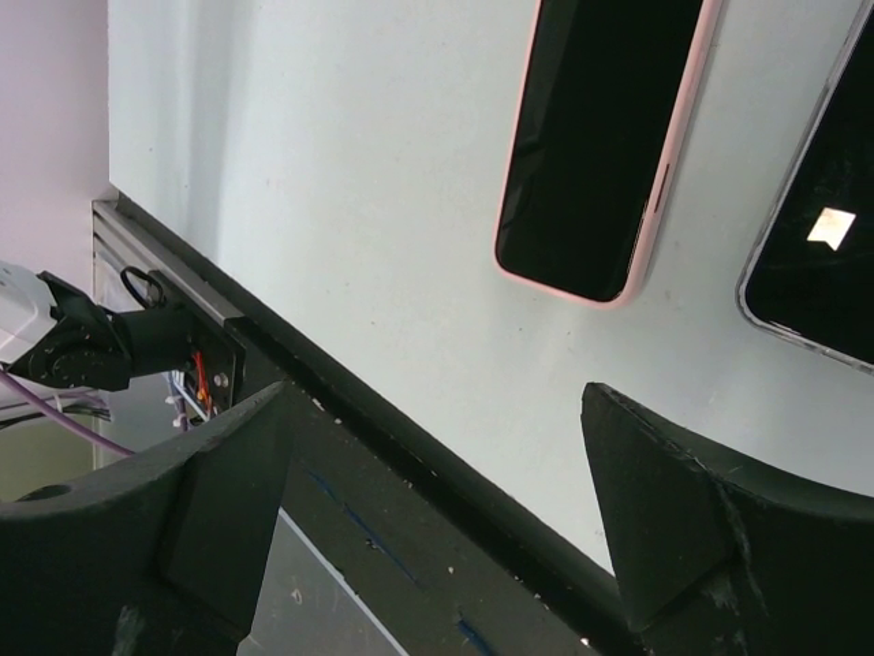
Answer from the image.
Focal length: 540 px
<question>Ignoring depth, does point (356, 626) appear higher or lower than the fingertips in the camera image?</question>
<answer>lower</answer>
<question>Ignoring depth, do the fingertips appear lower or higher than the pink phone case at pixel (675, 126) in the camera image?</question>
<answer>lower</answer>
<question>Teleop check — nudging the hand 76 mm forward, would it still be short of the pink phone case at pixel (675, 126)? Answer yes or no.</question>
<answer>yes</answer>
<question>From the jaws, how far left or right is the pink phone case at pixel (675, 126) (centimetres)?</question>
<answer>right 8.8 cm</answer>
